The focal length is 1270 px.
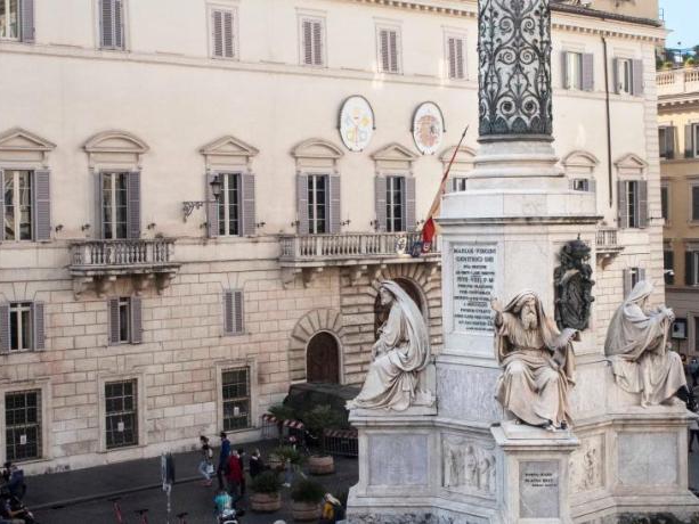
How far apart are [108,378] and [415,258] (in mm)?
10470

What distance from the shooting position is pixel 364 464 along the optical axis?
18764 mm

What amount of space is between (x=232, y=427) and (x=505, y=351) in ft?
58.9

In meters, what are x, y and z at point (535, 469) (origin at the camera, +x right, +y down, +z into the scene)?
(2.42, 2.71, 16.49)

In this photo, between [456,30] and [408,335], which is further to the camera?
[456,30]

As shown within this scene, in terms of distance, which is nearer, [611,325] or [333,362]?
[611,325]

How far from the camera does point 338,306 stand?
120 feet

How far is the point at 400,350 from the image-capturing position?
61.4ft

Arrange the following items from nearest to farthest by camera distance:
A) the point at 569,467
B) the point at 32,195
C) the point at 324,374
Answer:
the point at 569,467 → the point at 32,195 → the point at 324,374

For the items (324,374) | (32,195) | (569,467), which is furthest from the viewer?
(324,374)

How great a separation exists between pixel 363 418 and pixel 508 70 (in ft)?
18.2

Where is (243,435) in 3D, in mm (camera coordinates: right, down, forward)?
(-2848, 4670, 34156)

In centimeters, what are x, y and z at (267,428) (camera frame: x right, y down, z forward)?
(-223, 453, 3449)

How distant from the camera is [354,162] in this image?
3703 centimetres

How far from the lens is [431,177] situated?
39163 millimetres

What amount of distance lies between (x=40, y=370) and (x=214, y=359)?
512 centimetres

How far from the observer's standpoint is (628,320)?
61.5 ft

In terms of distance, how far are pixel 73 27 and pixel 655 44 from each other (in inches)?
954

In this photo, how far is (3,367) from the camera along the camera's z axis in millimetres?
29725

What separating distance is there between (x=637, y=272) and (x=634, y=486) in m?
27.8

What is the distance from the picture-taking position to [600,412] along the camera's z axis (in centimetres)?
1829

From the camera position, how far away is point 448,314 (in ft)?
60.9

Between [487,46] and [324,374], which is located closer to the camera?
[487,46]
